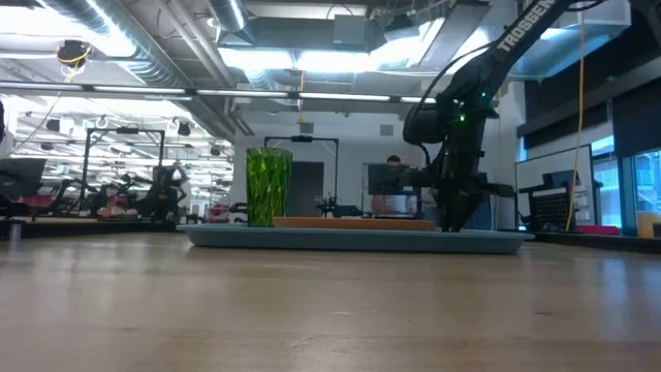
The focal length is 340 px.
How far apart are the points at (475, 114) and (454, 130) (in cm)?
3.9
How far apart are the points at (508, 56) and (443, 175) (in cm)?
20.6
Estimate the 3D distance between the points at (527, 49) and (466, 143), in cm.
17.4
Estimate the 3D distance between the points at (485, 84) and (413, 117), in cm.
12.5
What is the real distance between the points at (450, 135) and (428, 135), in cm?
4.2
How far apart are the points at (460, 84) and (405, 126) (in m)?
0.11
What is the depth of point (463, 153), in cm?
54.1
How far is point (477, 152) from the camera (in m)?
0.54
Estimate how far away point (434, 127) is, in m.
0.57
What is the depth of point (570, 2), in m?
0.50
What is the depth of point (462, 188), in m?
0.57
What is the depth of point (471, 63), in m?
0.54
